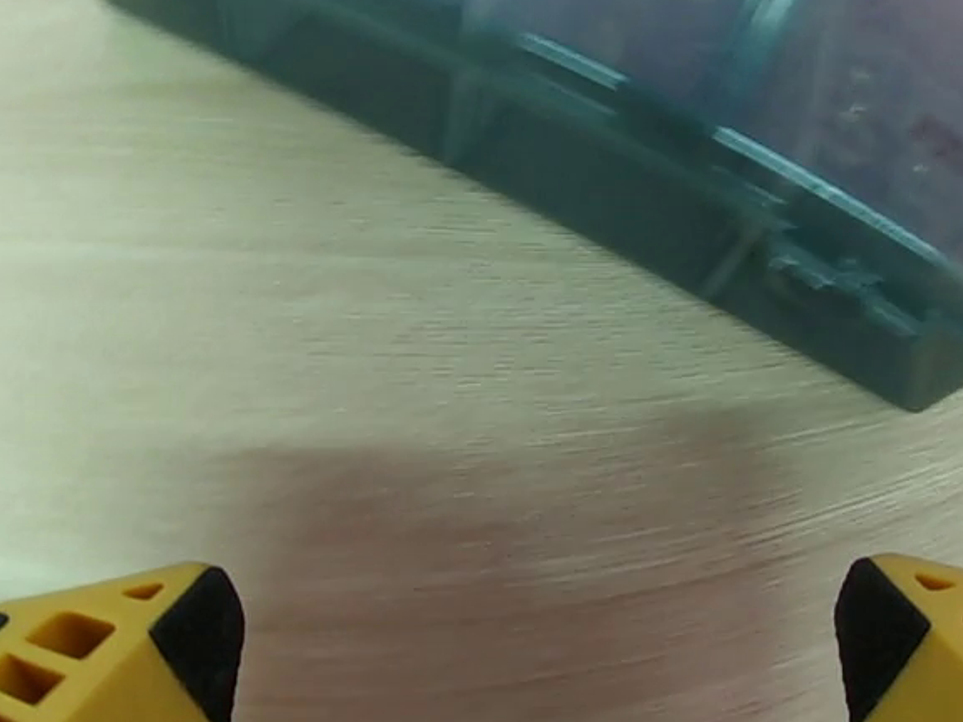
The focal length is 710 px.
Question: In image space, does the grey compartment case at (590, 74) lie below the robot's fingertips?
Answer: No.

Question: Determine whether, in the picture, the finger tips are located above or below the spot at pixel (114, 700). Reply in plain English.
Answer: In the picture, the finger tips are above the spot at pixel (114, 700).

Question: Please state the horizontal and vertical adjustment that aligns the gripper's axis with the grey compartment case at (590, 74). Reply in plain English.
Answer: 9 mm right and 56 mm up, roughly.

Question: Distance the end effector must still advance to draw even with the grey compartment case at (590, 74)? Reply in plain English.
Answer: Still 78 mm.

